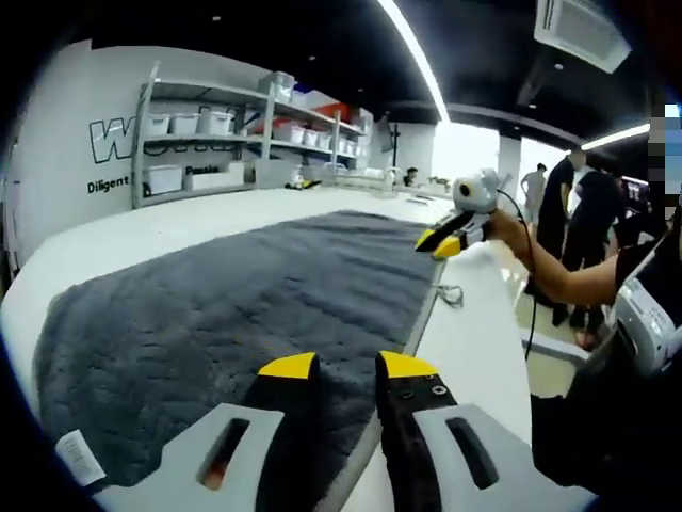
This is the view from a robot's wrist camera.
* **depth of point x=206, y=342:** 12.9 centimetres
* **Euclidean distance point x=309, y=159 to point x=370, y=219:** 386.2 centimetres
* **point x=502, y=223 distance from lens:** 34.9 centimetres
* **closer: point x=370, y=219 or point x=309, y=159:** point x=370, y=219
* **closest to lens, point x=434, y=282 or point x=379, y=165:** point x=434, y=282
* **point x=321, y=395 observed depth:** 10.9 centimetres
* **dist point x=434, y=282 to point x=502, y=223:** 23.1 centimetres
